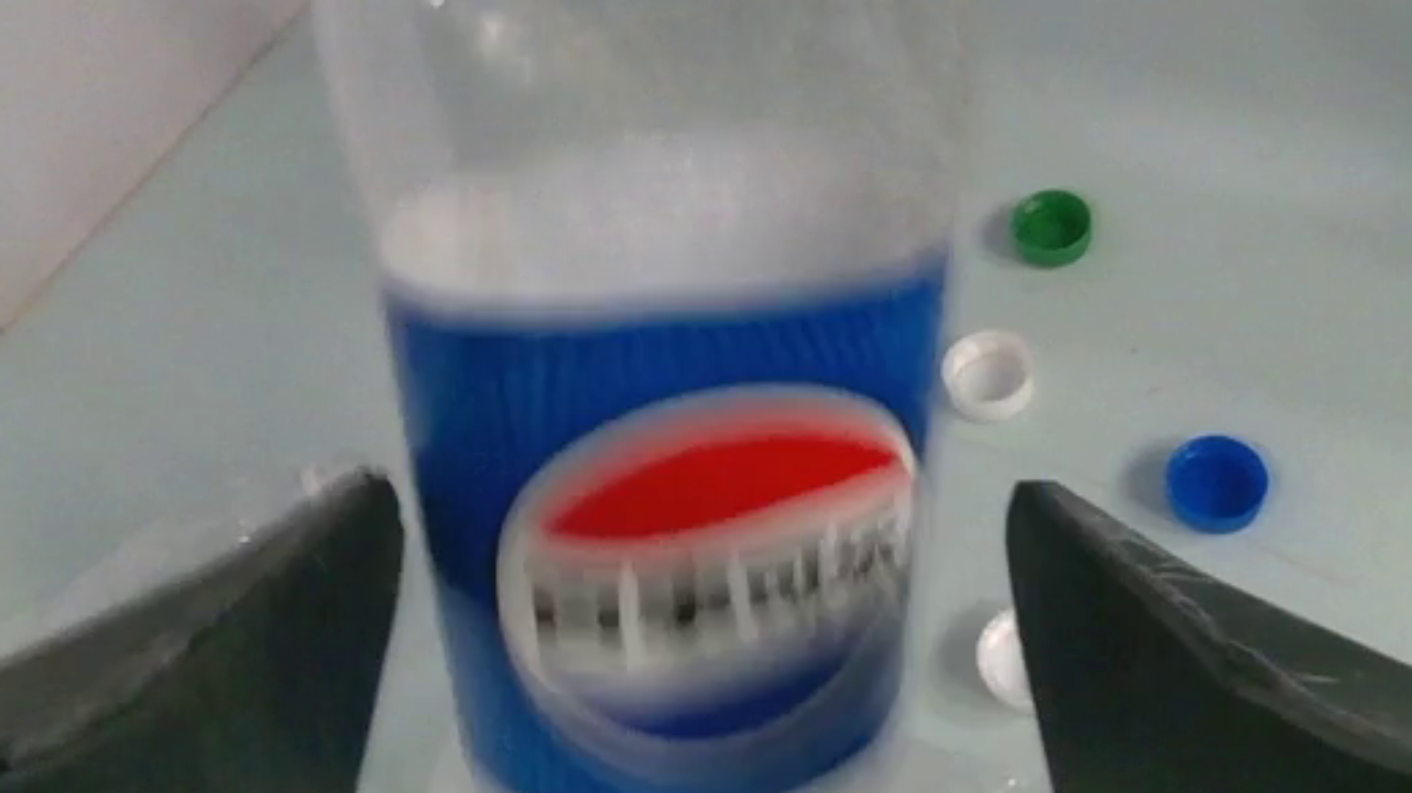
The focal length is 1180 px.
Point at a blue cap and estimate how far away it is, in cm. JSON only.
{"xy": [1217, 472], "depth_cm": 37.5}
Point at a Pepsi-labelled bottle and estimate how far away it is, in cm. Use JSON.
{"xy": [726, 159], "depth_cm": 12.0}
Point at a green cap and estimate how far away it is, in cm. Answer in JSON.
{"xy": [1056, 213], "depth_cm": 44.8}
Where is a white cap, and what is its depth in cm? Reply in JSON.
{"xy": [990, 363], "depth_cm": 42.1}
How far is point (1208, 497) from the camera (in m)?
0.373
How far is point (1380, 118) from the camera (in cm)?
43.7
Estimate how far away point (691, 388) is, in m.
0.120
